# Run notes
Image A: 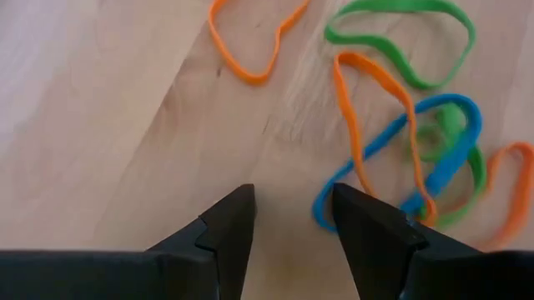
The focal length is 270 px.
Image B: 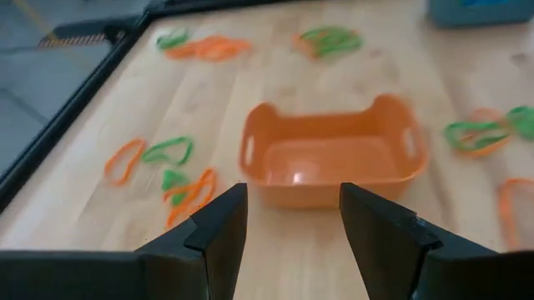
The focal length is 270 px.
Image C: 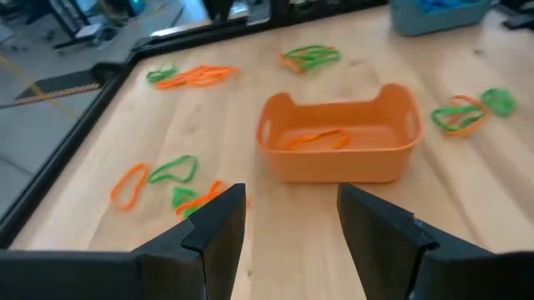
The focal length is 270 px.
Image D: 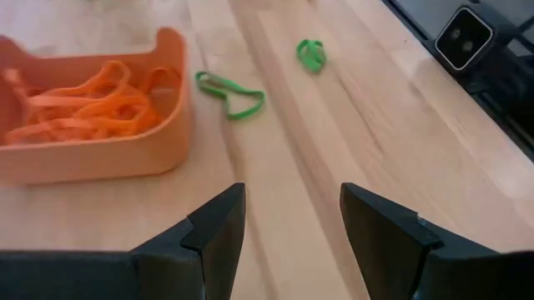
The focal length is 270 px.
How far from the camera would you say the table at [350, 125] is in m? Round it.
Approximately 0.23 meters
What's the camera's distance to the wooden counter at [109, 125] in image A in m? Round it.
Approximately 0.10 meters
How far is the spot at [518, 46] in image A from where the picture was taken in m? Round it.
Approximately 0.12 meters
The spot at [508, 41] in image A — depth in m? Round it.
Approximately 0.12 meters
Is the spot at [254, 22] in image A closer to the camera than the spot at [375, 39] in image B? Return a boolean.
True
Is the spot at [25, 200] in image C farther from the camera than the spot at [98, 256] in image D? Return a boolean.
True
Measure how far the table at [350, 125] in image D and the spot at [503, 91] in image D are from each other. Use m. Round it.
Approximately 0.14 meters
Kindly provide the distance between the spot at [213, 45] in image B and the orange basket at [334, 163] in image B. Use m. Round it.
Approximately 0.34 meters
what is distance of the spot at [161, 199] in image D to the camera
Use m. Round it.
Approximately 0.19 meters
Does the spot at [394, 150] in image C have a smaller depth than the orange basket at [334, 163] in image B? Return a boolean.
True
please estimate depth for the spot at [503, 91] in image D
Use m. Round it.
Approximately 0.23 meters
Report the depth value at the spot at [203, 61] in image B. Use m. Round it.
Approximately 0.47 meters
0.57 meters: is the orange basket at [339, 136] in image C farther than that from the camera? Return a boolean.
False
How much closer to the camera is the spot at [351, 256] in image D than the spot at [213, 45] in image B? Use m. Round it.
0.32 meters
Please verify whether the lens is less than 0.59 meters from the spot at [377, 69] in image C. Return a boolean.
True
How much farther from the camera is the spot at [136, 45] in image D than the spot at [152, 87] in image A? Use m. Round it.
0.17 meters
